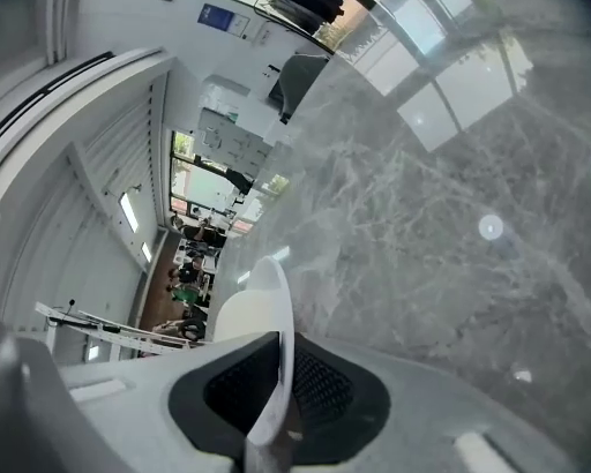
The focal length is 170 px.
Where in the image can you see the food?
[233,320]

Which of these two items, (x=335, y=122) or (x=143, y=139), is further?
(x=143, y=139)

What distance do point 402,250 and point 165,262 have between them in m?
6.478

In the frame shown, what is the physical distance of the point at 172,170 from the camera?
12.463ft

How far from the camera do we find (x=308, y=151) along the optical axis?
201 millimetres

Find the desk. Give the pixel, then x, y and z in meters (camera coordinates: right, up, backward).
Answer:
[229, 141], at (-1.060, 1.574, -2.575)

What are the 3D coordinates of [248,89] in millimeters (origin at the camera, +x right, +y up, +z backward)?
(-676, 2270, -2209)

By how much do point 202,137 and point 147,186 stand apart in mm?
2309

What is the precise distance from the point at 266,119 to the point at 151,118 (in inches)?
89.84

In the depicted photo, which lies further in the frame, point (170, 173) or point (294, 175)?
point (170, 173)

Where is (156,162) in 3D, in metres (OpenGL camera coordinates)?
(-3.153, 1.776, -3.203)

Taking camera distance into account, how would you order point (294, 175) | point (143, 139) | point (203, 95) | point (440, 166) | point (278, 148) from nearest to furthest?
point (440, 166) < point (294, 175) < point (278, 148) < point (203, 95) < point (143, 139)

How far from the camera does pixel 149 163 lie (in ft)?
10.174

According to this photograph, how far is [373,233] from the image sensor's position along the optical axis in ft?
0.297

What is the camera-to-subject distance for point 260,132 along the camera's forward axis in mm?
2406

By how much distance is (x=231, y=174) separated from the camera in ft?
11.748

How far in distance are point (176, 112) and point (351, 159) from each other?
151.40 inches

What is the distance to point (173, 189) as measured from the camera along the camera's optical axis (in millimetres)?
4369

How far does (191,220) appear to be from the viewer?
17.947ft

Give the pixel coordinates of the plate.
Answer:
(275, 303)
